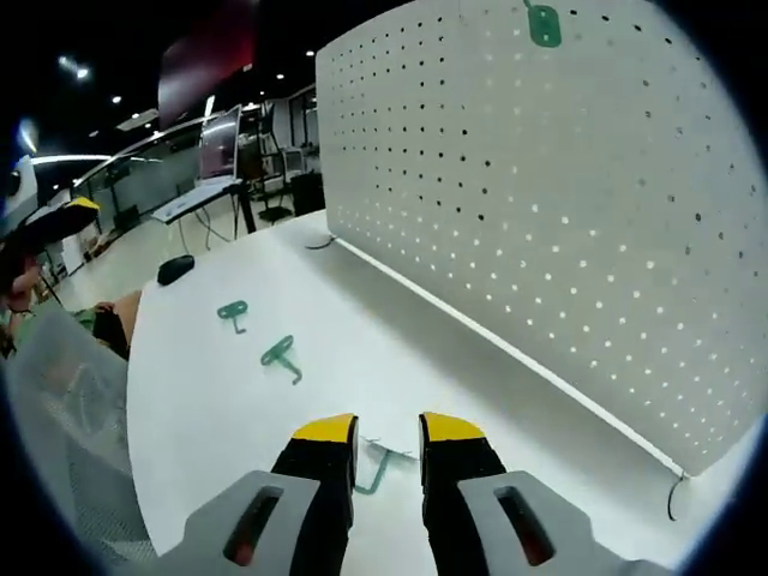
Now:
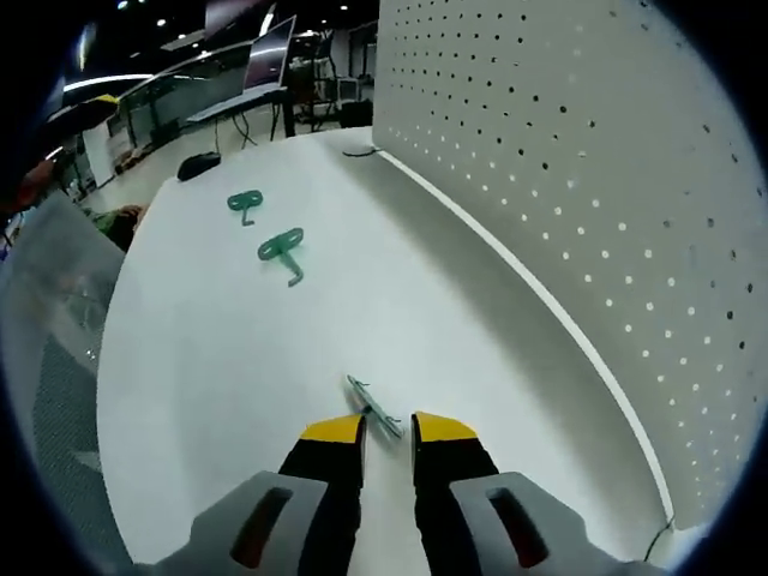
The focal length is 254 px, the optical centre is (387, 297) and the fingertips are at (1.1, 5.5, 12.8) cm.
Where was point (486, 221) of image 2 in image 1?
[454, 303]
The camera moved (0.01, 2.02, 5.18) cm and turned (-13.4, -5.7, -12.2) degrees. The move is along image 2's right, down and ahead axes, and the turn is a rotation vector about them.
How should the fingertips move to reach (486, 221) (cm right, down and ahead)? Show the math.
Same point in image 1: (454, 303)
Lens distortion: too large to triangulate
Estimated depth ≈ 23.4 cm
Right of the camera ≈ 9.9 cm
Down from the camera ≈ -7.6 cm
Offset = (right, down, depth) − fingertips = (9.9, -7.6, 23.4) − (1.1, 5.5, 12.8) = (8.8, -13.1, 10.6) cm
Between the fingers? no
